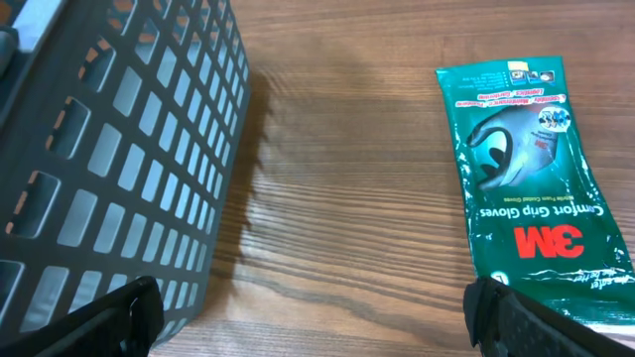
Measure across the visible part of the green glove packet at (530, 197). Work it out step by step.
True size ≈ 13.2 cm
Opposite edges: (464, 211), (597, 185)
Size in the image = √((597 − 464)² + (211 − 185)²) = 136 px
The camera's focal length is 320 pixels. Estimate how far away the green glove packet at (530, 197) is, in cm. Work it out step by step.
Depth = focal length × true size ÷ size in the image = 320 × 13.2 ÷ 136 = 31.1 cm
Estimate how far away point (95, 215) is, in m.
0.17
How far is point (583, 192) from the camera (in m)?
0.31
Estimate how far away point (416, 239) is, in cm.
33.6
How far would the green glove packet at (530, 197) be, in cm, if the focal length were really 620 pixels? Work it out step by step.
Depth = focal length × true size ÷ size in the image = 620 × 13.2 ÷ 136 = 60.2 cm
